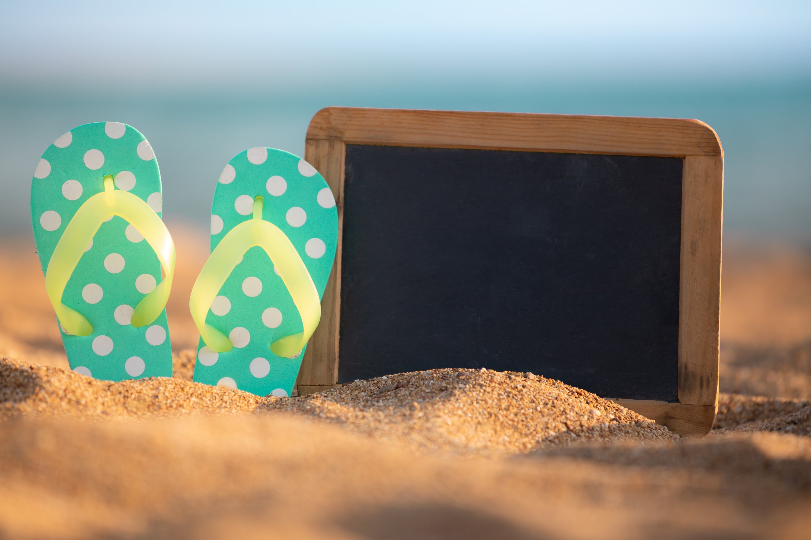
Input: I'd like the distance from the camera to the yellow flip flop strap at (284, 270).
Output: 47.6 centimeters.
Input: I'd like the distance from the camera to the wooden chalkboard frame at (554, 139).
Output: 52.3 centimeters.
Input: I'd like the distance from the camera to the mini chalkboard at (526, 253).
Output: 52.1 centimeters.
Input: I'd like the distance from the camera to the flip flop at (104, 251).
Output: 50.5 centimeters.
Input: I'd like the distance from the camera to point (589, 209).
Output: 52.3 centimeters.
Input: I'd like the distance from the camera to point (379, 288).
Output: 52.3 centimeters.
